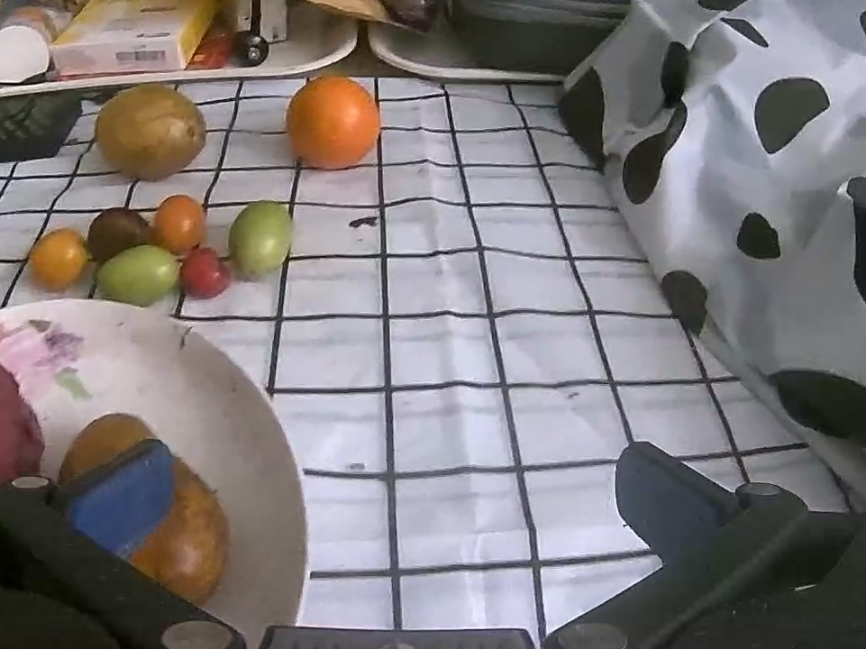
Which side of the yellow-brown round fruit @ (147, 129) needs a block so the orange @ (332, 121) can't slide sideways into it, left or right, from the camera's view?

Right.

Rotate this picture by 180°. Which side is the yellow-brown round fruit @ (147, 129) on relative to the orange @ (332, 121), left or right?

Right.

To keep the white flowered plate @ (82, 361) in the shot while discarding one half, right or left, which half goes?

Right.

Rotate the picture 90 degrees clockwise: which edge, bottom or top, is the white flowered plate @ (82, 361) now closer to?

Top.

